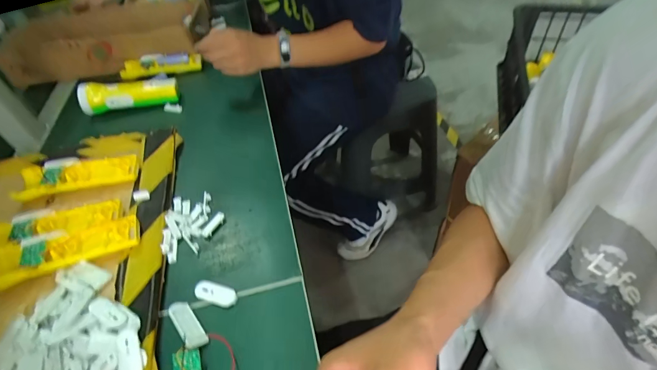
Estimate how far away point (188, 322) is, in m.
0.366
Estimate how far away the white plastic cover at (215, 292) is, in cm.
39.1
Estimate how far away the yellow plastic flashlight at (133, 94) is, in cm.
64.6
